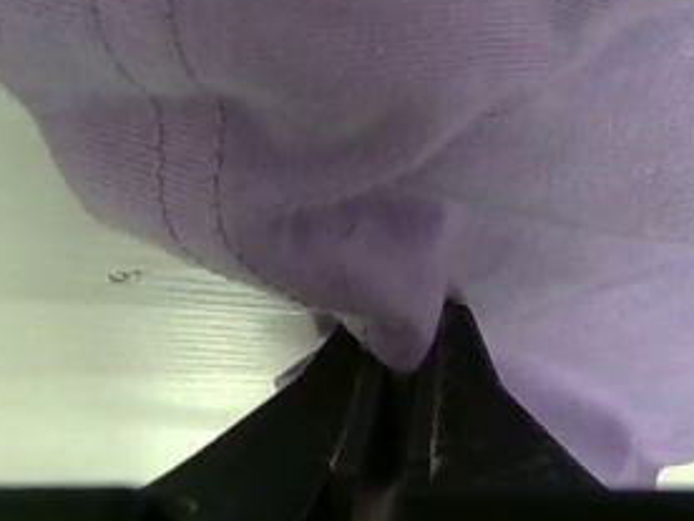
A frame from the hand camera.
The range from the camera to point (3, 429) is 20.0 cm.
Point (23, 205) sits 13.4 cm from the camera.
From where the picture was taken, point (380, 149) is about 10.8 cm away.
Looking through the camera, point (433, 268) is about 13.3 cm away.
From the viewpoint of this photo, point (252, 466) is 8.6 cm away.
